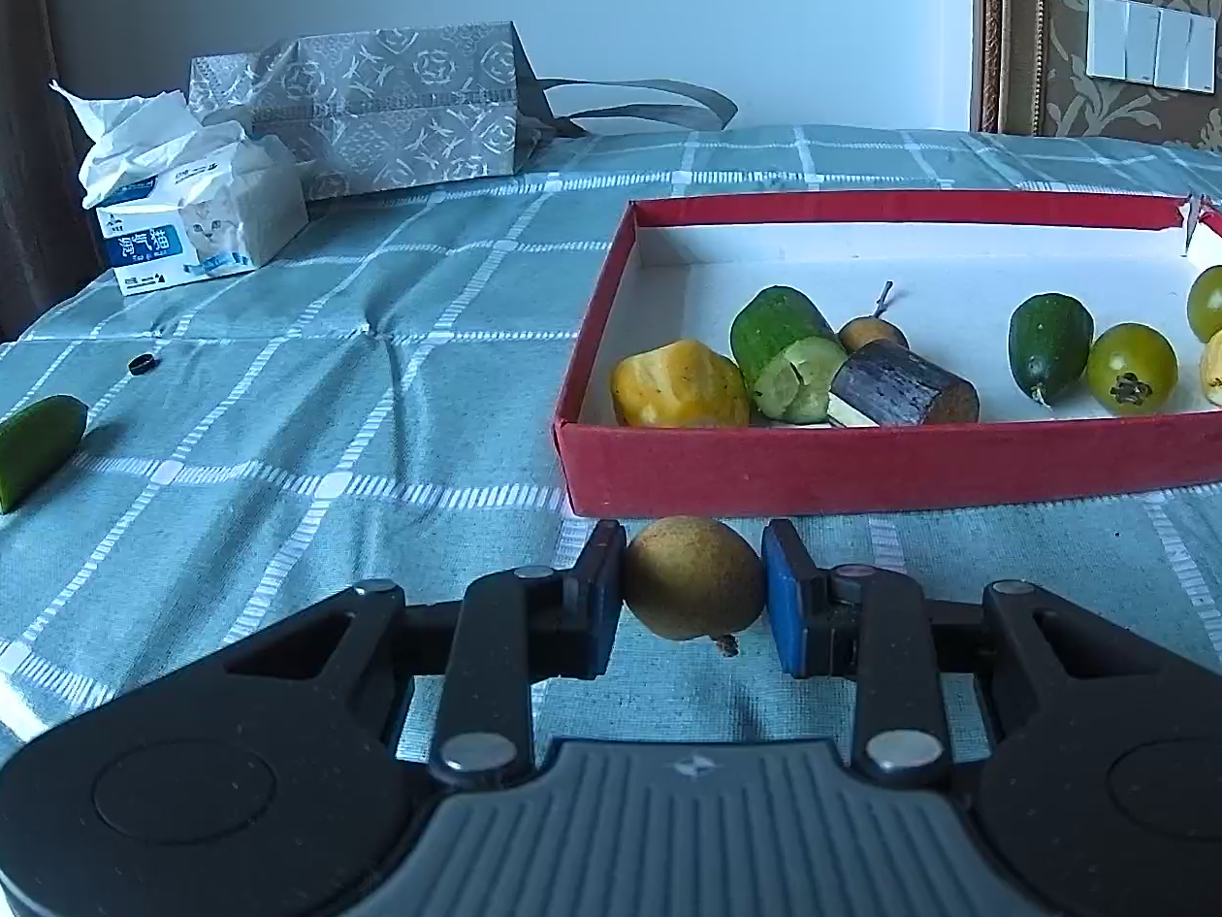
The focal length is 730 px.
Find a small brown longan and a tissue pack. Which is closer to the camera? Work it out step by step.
Small brown longan: at (692, 577), depth ≈ 13.2 cm
Tissue pack: at (191, 212), depth ≈ 37.8 cm
Comparison: 13.2 < 37.8
Closer: small brown longan
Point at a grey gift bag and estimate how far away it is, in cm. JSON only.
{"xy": [362, 105], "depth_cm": 48.9}
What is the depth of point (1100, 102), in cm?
65.9
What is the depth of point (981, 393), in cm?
25.0
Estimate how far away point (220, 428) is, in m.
0.258
